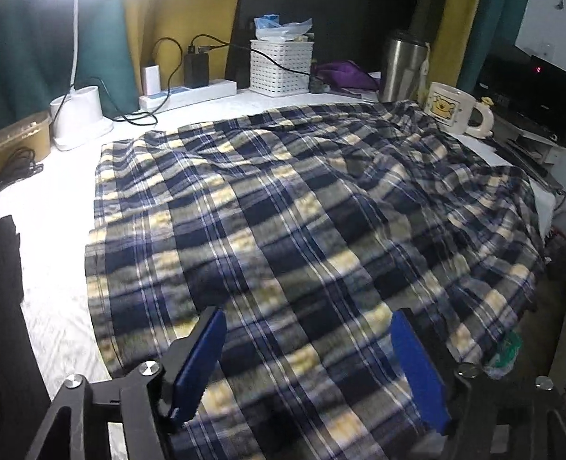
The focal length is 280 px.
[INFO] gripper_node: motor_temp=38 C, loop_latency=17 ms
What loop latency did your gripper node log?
The logged loop latency was 17 ms.
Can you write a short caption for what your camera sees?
A dark plaid cloth lies spread over a white table in front of a two-fingered gripper.
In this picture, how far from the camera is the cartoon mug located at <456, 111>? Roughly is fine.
About 17 inches.
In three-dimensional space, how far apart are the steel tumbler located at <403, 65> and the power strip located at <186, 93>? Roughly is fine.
Roughly 16 inches.
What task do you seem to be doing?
Probably folding or spreading plaid fabric
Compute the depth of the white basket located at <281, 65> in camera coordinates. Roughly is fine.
About 18 inches.
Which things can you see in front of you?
I can see a plaid cloth, a white table, a power strip with cables, a white basket, a metal tumbler, a mug and some curtains.
